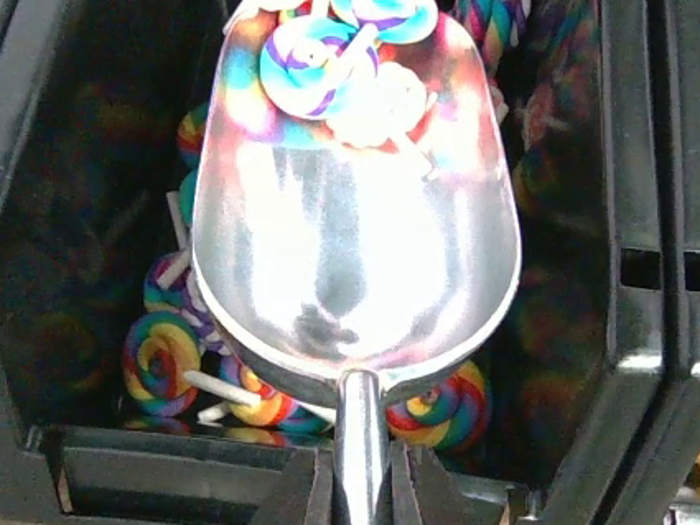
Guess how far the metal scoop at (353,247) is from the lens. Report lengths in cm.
11.7

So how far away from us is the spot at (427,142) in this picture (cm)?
13.0

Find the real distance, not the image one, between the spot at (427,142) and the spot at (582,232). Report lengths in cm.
3.5

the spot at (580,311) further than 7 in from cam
no

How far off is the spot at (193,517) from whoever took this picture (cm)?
13.5

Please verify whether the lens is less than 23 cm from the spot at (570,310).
yes

